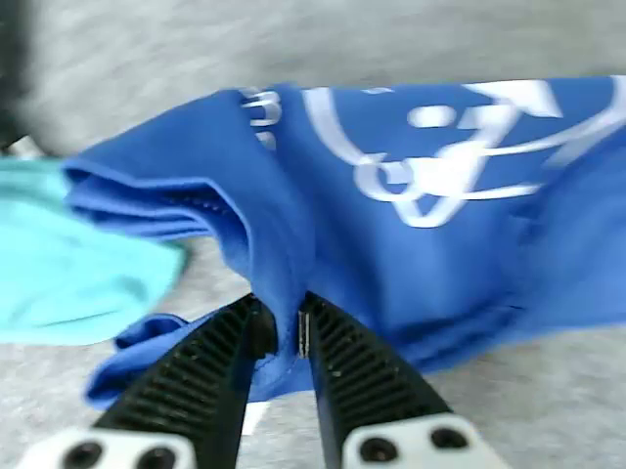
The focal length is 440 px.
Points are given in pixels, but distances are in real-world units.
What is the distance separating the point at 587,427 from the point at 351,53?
0.25m

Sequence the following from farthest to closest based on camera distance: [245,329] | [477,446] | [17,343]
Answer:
1. [17,343]
2. [245,329]
3. [477,446]

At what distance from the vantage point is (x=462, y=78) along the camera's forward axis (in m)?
0.20

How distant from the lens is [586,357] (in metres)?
0.24

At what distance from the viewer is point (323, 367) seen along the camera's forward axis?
0.10m

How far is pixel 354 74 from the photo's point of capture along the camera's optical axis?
20.8 cm

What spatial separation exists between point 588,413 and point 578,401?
1.1 centimetres

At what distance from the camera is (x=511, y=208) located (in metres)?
0.20

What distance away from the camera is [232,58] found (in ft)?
0.66

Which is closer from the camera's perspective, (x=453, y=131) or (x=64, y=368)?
(x=453, y=131)

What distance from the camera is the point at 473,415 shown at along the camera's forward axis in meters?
0.25

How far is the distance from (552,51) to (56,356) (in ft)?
0.95

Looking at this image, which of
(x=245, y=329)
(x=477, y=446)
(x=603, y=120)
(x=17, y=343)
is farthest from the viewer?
(x=17, y=343)

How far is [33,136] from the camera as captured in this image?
0.706 feet

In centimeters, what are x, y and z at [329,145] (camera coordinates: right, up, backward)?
(1.2, 3.6, -19.1)

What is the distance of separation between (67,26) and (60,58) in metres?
0.01

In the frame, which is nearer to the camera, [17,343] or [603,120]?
[603,120]

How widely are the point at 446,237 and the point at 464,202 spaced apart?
0.02 metres

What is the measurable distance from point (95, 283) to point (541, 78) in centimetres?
23.2

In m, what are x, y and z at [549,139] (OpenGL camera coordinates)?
(0.106, 0.038, -0.191)

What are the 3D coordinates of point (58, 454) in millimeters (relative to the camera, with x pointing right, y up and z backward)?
(-39, -36, -71)

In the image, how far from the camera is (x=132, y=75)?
0.661ft

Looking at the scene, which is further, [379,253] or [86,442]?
[379,253]
